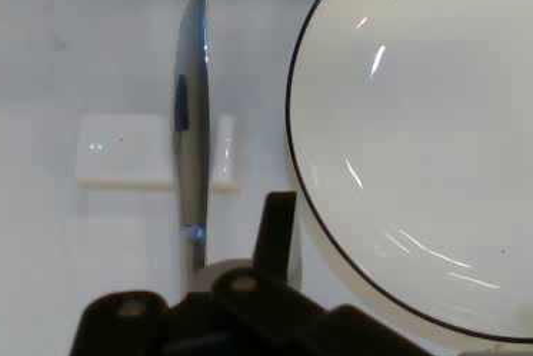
Prompt: Does the photo show a small white block?
Response: Yep.

